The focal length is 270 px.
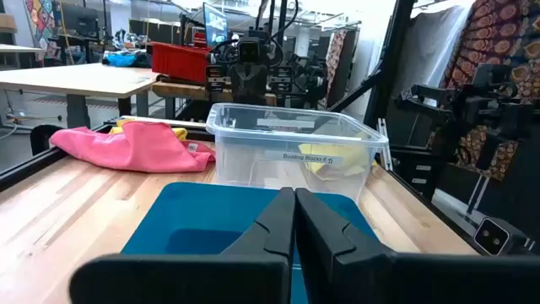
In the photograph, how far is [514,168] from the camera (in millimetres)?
2175

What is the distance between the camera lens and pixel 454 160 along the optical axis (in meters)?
0.84

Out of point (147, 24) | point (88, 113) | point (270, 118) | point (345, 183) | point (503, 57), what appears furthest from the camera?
point (147, 24)

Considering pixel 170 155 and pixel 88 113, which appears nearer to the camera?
pixel 170 155

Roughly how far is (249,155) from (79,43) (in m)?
5.12

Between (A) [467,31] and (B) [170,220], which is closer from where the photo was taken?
(B) [170,220]

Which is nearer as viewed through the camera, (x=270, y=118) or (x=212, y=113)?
(x=212, y=113)

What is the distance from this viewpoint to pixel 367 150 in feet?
1.25

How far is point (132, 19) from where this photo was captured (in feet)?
14.42

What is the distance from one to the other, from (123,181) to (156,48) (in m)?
1.82

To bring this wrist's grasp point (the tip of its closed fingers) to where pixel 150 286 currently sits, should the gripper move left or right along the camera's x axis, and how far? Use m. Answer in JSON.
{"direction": "left", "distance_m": 0.026}

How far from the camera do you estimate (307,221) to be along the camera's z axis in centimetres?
8.1

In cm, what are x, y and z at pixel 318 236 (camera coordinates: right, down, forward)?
(1.2, 2.1, 7.1)

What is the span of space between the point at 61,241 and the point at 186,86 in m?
1.56

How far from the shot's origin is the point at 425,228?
462mm

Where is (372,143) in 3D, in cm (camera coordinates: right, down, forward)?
(13.8, -1.4, 37.3)

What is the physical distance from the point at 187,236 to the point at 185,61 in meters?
1.89

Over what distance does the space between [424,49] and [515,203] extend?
174.1 cm

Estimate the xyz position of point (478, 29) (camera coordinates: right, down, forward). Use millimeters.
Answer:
(1878, -1127, 2451)

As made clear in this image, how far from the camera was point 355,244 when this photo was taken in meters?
0.06

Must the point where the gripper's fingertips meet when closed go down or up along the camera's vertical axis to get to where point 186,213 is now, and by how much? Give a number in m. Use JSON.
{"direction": "down", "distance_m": 0.064}

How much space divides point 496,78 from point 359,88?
0.38m

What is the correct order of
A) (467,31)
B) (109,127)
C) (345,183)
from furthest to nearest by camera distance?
(467,31) > (109,127) > (345,183)

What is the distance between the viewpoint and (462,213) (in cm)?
276.6

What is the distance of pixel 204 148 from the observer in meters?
0.65

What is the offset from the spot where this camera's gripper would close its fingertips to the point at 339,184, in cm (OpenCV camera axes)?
(9.1, 2.6, 29.9)

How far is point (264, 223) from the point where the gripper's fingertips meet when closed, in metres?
0.04
